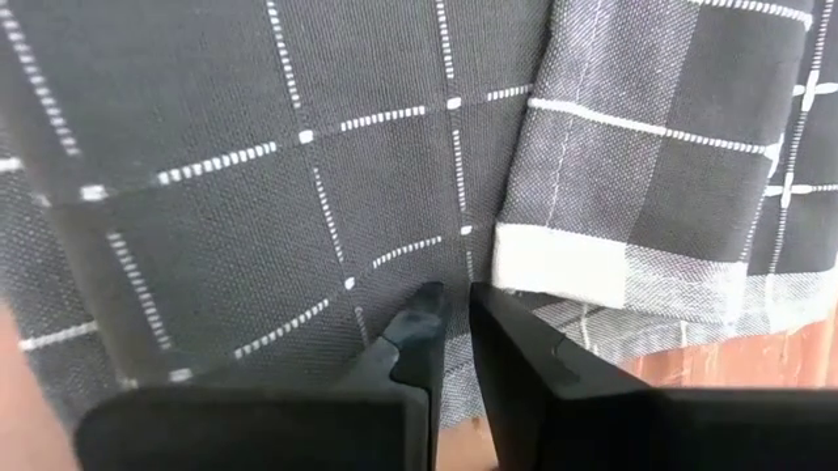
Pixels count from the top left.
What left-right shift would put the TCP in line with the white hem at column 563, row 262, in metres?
Approximately 0.03 m to the right.
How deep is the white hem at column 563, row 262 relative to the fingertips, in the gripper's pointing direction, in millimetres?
11 mm in the pointing direction.
